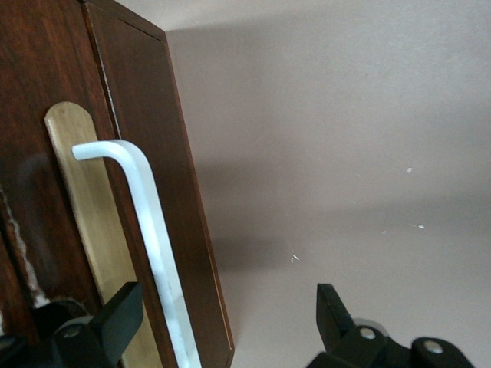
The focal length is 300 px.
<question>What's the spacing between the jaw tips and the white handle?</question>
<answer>The white handle is 0.088 metres away.</answer>
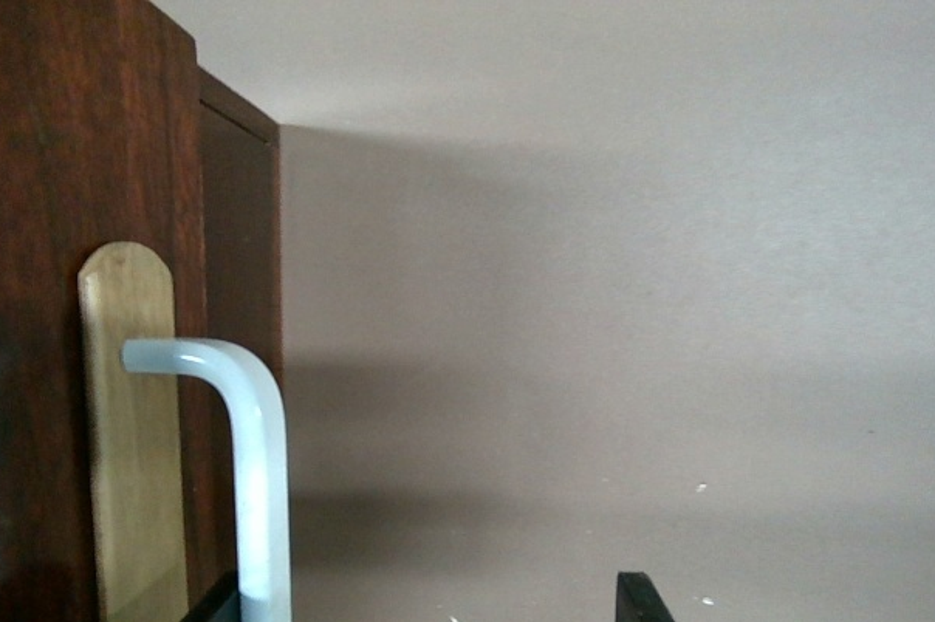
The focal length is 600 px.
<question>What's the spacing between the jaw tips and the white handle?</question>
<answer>The white handle is 0.084 metres away.</answer>
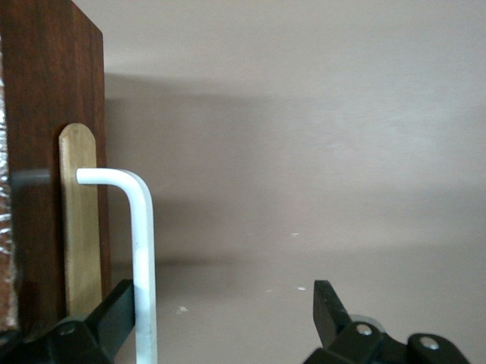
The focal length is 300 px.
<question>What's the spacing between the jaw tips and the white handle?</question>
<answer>The white handle is 0.084 metres away.</answer>
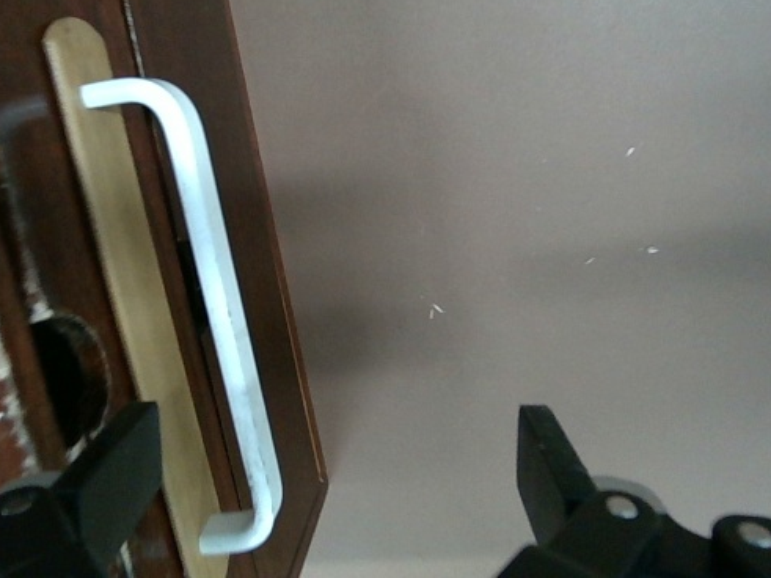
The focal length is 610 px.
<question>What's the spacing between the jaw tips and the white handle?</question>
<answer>The white handle is 0.083 metres away.</answer>
